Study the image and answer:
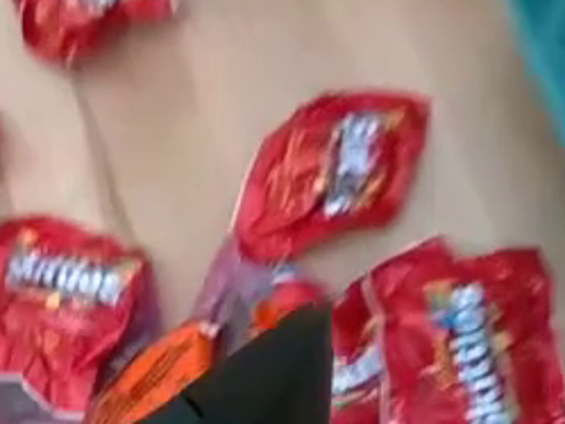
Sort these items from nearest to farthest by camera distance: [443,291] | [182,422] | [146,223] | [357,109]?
1. [182,422]
2. [443,291]
3. [357,109]
4. [146,223]

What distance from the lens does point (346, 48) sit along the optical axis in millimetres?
310

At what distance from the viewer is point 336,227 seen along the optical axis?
0.285 meters

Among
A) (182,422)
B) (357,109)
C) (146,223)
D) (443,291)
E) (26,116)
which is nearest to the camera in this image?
(182,422)

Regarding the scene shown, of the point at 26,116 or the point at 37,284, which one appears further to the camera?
the point at 26,116

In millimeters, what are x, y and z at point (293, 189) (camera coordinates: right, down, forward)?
(5, -9, 289)

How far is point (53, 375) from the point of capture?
0.295 m

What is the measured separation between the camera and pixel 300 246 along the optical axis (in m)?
0.288

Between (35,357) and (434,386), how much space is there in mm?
155

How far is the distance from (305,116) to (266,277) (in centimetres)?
6.6

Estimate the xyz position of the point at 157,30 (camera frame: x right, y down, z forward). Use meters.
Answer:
(-0.054, -0.081, 0.336)

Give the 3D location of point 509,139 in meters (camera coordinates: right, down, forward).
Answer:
(0.091, -0.029, 0.285)

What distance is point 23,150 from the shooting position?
342 millimetres

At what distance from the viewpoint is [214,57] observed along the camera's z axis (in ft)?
1.068

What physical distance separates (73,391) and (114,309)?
3.3cm

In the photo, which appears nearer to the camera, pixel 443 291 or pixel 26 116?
pixel 443 291

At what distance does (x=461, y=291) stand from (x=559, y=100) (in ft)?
0.284

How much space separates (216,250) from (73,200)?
0.069 m

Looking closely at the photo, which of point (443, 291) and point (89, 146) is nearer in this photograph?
point (443, 291)

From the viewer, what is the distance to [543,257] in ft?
0.896

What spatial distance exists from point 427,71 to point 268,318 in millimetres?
119

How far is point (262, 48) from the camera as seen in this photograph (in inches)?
12.62

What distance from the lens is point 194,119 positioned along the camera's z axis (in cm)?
32.3
